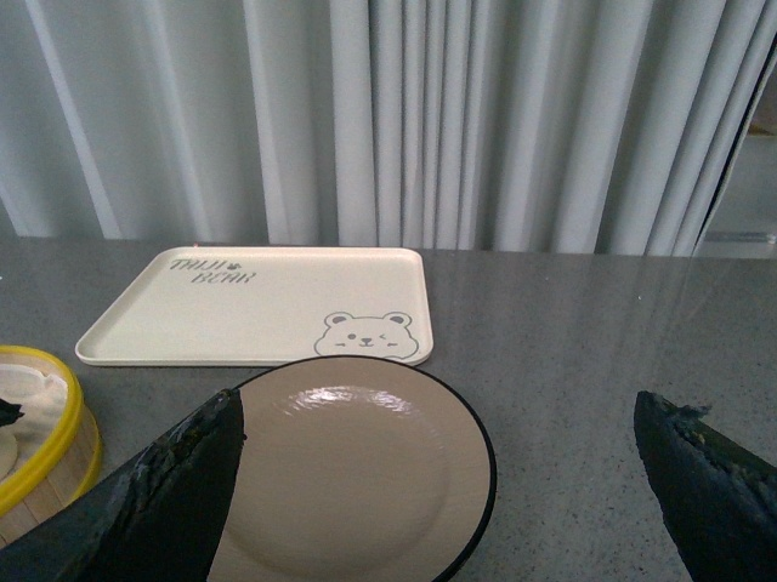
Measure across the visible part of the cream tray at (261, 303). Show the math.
Physical span ≈ 38.1 cm
Edge pixels: (109, 306), (429, 306)
Span in the image = 429 − 109 = 320 px
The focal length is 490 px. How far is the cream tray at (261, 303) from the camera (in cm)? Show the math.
Depth = focal length × physical span ÷ span in the image = 490 × 38.1 ÷ 320 = 58.3 cm
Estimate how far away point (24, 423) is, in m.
0.378
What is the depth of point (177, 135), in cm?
66.3
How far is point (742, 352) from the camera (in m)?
0.525
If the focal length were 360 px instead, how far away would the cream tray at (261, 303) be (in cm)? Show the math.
Depth = focal length × physical span ÷ span in the image = 360 × 38.1 ÷ 320 = 42.9 cm
